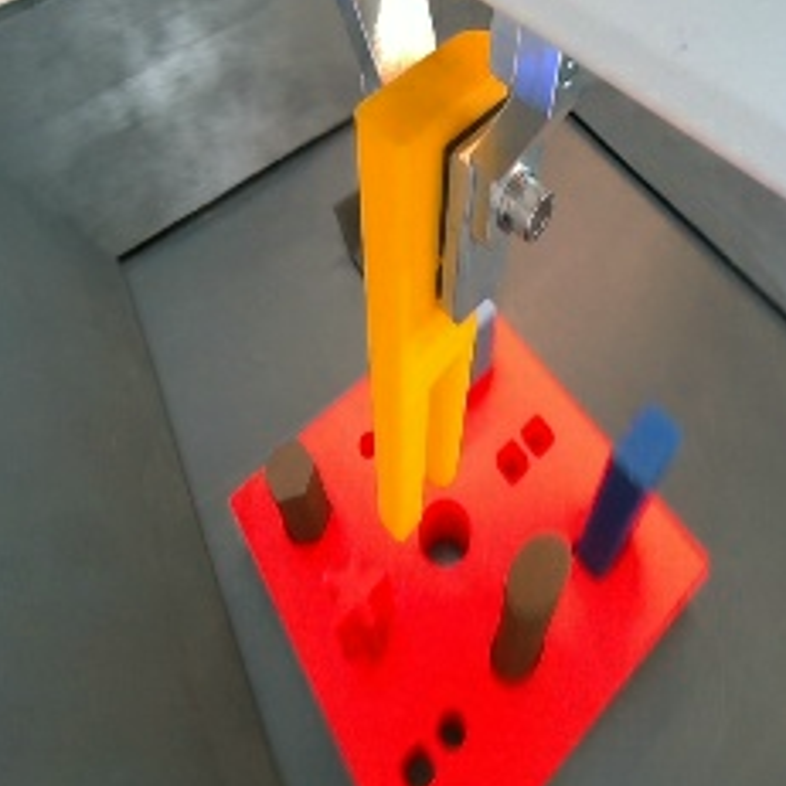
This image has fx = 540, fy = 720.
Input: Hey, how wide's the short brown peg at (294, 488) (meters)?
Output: 0.029 m
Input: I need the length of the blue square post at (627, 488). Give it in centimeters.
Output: 9.6 cm
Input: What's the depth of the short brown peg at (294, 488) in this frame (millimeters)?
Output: 322 mm
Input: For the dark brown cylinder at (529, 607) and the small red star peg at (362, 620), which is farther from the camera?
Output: The small red star peg
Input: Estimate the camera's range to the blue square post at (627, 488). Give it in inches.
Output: 10.3 in
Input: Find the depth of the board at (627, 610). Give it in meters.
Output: 0.324 m
